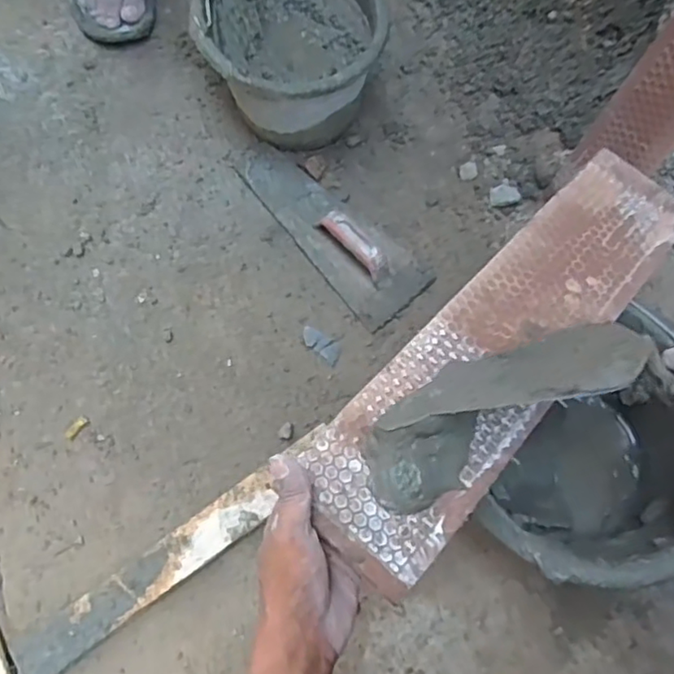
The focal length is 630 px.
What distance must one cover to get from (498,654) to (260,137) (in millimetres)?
672

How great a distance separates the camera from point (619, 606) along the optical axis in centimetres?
62.9

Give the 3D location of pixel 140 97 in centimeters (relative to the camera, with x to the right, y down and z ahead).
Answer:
(-27.6, -33.5, 88.1)

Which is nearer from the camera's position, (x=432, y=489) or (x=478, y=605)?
(x=432, y=489)

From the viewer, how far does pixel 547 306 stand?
0.54 metres

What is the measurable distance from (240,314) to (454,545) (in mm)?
359

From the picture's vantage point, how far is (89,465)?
27.15 inches

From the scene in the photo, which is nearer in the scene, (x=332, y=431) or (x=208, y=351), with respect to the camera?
(x=332, y=431)

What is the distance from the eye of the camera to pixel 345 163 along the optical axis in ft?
2.72

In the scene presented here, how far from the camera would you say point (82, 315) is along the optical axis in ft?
2.47

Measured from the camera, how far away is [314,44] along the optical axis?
0.77 meters

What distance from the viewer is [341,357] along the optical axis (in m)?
0.73

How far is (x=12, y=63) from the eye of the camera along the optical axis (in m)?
0.90

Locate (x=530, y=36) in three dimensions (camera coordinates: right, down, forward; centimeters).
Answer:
(26.6, -41.3, 86.7)

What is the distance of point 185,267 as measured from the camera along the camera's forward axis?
78.1cm

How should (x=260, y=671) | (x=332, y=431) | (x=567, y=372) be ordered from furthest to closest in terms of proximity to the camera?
(x=332, y=431) > (x=567, y=372) > (x=260, y=671)

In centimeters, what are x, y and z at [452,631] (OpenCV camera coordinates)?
(11.5, 29.3, 62.2)

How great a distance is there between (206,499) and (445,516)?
0.33 metres

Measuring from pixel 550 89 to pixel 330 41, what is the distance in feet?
1.01

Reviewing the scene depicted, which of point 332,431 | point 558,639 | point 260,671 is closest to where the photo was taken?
point 260,671

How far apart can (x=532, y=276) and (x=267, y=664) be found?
0.38m

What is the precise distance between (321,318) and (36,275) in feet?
1.17

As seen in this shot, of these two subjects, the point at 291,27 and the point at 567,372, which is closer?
the point at 567,372
